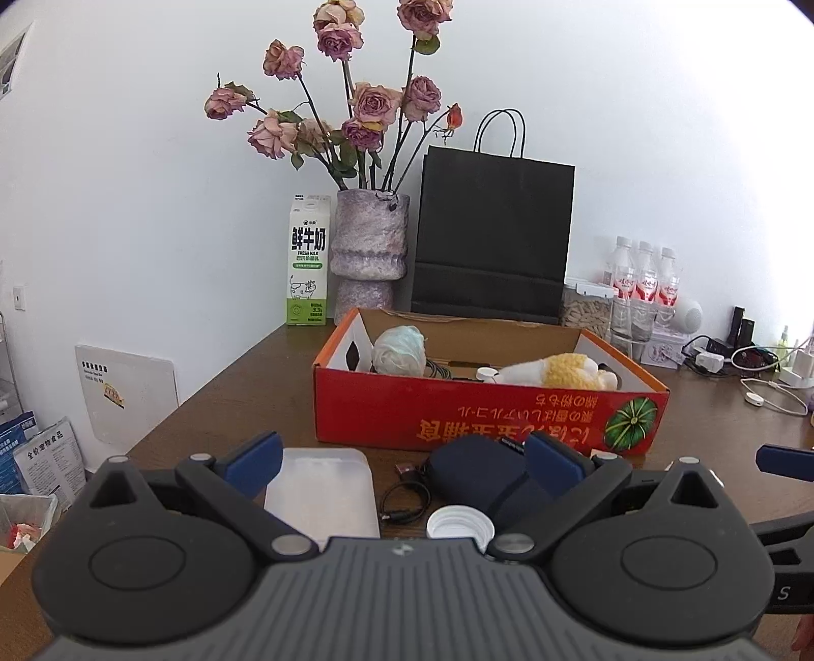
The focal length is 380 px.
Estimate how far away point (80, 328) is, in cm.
79.5
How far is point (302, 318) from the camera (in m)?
0.644
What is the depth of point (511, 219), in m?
0.571
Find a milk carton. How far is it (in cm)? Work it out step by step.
Position in the image: (306, 285)
Opposite edges: (288, 259), (327, 261)
Size in pixels = √((327 − 288)² + (261 − 259)²) = 39 px
Physical size ≈ 6.6 cm
Depth = focal length × physical size / size in pixels = 380 × 6.6 / 39 = 64.3 cm
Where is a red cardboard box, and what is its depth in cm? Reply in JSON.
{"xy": [360, 407], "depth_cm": 29.3}
